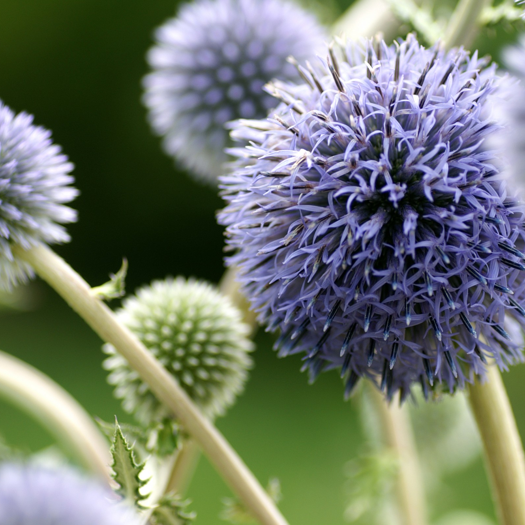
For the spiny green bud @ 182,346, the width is 2.2 centimeters.
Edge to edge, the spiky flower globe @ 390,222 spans 4.3 centimeters.
